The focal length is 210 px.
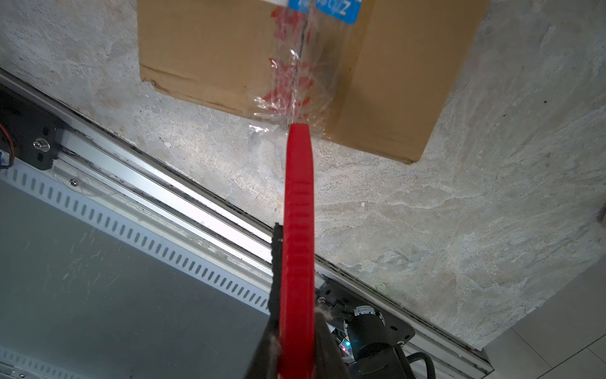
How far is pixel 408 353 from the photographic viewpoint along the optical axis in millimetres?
260

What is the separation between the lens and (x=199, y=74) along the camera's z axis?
0.144 m

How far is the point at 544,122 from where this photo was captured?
27.0 cm

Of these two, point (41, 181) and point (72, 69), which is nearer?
point (72, 69)

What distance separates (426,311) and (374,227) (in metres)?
0.184

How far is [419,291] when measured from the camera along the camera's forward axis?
366 millimetres

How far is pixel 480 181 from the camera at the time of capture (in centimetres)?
29.7

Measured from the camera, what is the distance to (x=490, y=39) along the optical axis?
0.239 m

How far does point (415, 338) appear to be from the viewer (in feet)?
0.884

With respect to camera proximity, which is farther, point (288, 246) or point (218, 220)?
point (218, 220)

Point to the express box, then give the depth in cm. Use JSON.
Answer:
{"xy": [213, 50], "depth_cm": 13.8}

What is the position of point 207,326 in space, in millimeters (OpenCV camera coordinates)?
(-151, 203, 384)

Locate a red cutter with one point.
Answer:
(299, 229)

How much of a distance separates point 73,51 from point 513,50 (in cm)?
49.8

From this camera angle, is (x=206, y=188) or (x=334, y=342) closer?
(x=334, y=342)

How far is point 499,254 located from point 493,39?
287 millimetres

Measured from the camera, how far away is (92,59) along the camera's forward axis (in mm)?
244

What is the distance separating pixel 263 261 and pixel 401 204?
22.5 centimetres

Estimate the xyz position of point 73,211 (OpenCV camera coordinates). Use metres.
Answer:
(-0.313, 0.007, 0.305)
